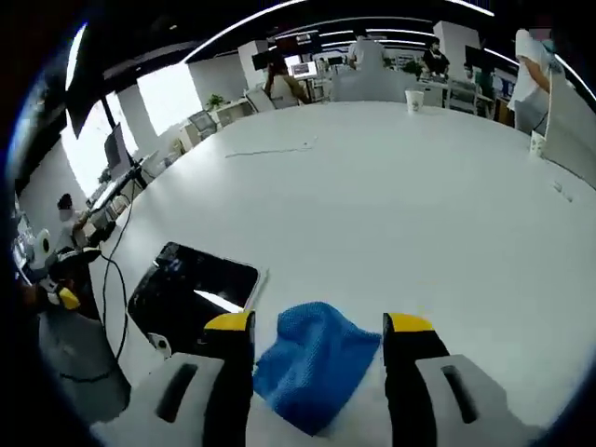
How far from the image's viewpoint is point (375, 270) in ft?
0.635

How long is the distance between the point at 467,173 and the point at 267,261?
1.271 ft

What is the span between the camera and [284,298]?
19.0 cm

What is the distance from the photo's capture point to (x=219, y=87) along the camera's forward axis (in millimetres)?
3939

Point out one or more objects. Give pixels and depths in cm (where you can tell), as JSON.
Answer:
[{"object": "dark mirror", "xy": [193, 285]}, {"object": "blue cleaning cloth", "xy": [313, 361], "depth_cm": 12.3}, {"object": "white table", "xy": [392, 205], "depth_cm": 25.8}]

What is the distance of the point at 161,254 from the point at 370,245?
33.6cm

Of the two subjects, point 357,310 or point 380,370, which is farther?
point 357,310

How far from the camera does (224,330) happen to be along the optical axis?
0.082 metres

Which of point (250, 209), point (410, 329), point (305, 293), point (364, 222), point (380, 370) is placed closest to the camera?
point (410, 329)

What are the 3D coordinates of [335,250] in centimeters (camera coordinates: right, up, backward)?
(2.9, -2.7, -22.3)

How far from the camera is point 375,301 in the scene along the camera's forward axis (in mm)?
170

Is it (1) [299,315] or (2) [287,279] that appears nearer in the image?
(1) [299,315]

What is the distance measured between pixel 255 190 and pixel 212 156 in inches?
15.17

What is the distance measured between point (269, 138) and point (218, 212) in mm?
364

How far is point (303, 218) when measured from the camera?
27.1 centimetres

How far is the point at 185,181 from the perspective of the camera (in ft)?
1.644

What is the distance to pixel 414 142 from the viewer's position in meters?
0.398

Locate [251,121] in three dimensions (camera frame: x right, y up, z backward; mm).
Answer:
(-309, 557, -899)
